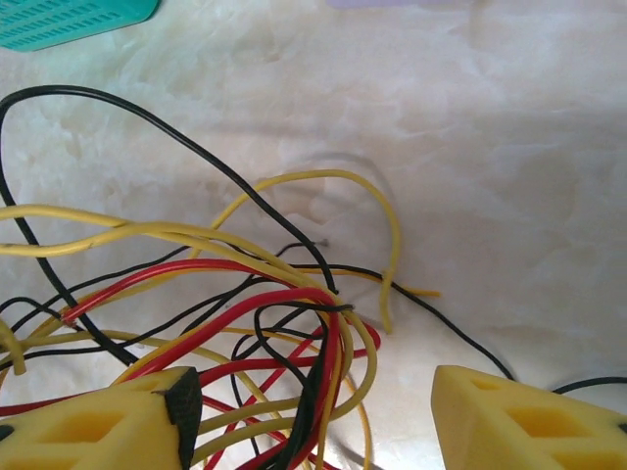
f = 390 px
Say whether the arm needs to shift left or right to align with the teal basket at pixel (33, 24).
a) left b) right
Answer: a)
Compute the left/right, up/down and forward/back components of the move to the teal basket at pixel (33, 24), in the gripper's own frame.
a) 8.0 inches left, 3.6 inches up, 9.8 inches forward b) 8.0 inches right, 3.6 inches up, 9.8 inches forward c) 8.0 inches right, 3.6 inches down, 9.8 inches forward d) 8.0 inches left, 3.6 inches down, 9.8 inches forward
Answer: a)
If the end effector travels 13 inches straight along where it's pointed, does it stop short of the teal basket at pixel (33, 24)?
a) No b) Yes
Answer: a)
